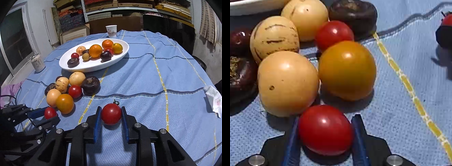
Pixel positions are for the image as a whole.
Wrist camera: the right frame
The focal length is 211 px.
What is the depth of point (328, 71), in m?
0.125
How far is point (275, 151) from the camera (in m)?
0.087
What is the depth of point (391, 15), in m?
0.197
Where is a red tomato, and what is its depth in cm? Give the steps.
Location: (326, 130)
Edge pixels: (326, 104), (326, 156)
Size in pixels = 156 − 104 = 52 px
Physical size ≈ 2.8 cm
Depth = focal length × physical size ÷ size in pixels = 211 × 2.8 ÷ 52 = 11.4 cm
